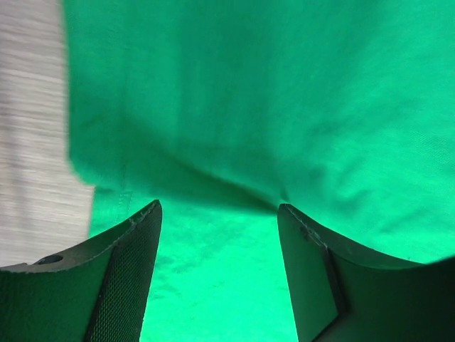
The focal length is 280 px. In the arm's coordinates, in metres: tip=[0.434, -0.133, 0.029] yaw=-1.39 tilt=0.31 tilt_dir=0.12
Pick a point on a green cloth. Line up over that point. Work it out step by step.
Green cloth: at (225, 110)
Going straight down, the gripper lands at: (221, 195)
Offset right in the picture ≈ 0.002 m
Offset up in the picture ≈ 0.049 m
Picture right, in the arm's axes = (cos(yaw), sin(yaw)) = (cos(-1.39), sin(-1.39)) = (0.180, -0.984)
Picture up, in the arm's axes = (-sin(yaw), cos(yaw)) = (0.984, 0.180)
Move = offset right × picture right + offset up × picture up = 0.002 × (0.180, -0.984) + 0.049 × (0.984, 0.180) = (0.049, 0.007) m
New position = tip + move = (0.434, -0.133) + (0.049, 0.007) = (0.483, -0.126) m
Distance to move = √(0.049² + 0.007²) = 0.049 m
Already lined up (within 0.02 m)? 0.049 ≥ 0.02, so no
